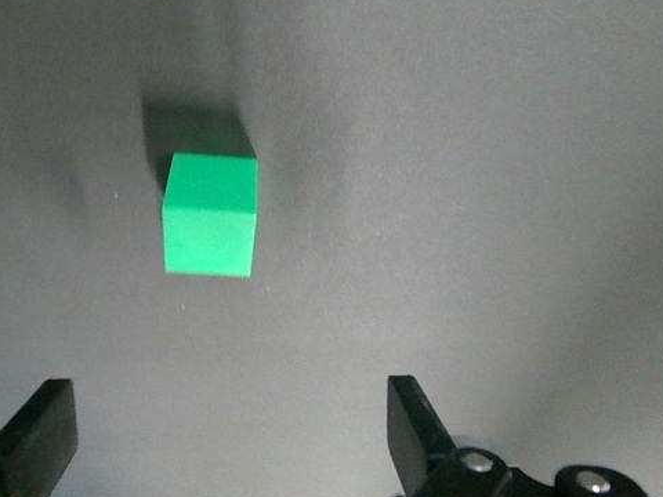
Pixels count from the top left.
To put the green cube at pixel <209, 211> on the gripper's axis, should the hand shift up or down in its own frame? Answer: up
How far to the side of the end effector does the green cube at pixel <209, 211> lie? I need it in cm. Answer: 1 centimeter left
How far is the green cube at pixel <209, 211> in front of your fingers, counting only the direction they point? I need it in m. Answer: 0.04 meters
